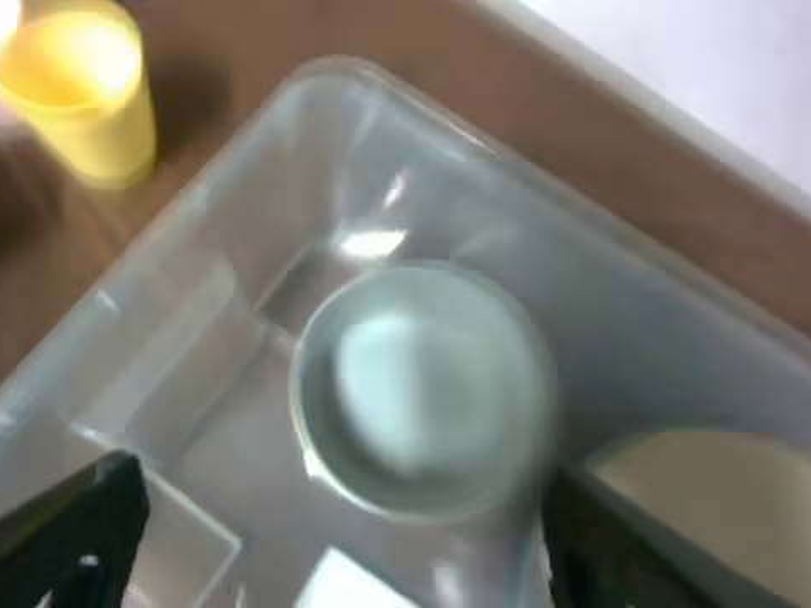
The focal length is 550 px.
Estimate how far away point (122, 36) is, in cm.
28.9
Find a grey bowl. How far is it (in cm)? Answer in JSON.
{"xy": [424, 392], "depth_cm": 30.6}
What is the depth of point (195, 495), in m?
0.29
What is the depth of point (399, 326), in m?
0.31
